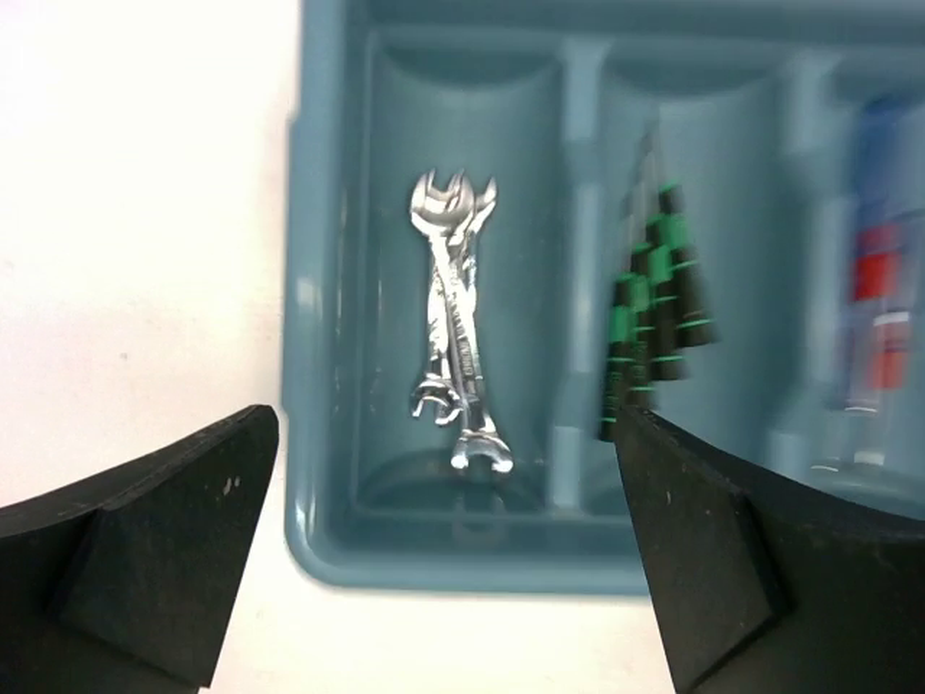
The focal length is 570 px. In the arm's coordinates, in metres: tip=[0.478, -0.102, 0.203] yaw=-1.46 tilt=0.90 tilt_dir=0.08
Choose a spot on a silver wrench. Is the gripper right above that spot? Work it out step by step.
Silver wrench: pixel (438, 217)
Going straight down, the gripper lands at: (447, 386)
Offset right in the image ≈ -0.004 m
Offset up in the image ≈ 0.101 m
Image right, in the arm's axes = (cos(yaw), sin(yaw)) = (cos(-1.46), sin(-1.46)) = (0.111, -0.994)
Image up, in the arm's axes = (-sin(yaw), cos(yaw)) = (0.994, 0.111)
Move = offset right × image right + offset up × image up = -0.004 × (0.111, -0.994) + 0.101 × (0.994, 0.111) = (0.100, 0.015) m
Goal = tip + move = (0.478, -0.102) + (0.100, 0.015) = (0.578, -0.087) m
Distance to move = √(0.100² + 0.015²) = 0.101 m
Lined up (within 0.02 m)? 0.101 ≥ 0.02, so no
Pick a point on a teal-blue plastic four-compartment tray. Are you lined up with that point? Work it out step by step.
Teal-blue plastic four-compartment tray: pixel (535, 94)
Going straight down, the gripper lands at: (447, 386)
Offset right in the image ≈ 0.052 m
Offset up in the image ≈ 0.167 m
Image right, in the arm's axes = (cos(yaw), sin(yaw)) = (cos(-1.46), sin(-1.46)) = (0.111, -0.994)
Image up, in the arm's axes = (-sin(yaw), cos(yaw)) = (0.994, 0.111)
Move = offset right × image right + offset up × image up = 0.052 × (0.111, -0.994) + 0.167 × (0.994, 0.111) = (0.172, -0.033) m
Goal = tip + move = (0.478, -0.102) + (0.172, -0.033) = (0.650, -0.135) m
Distance to move = √(0.172² + (-0.033)²) = 0.175 m
Lined up (within 0.02 m)? 0.175 ≥ 0.02, so no
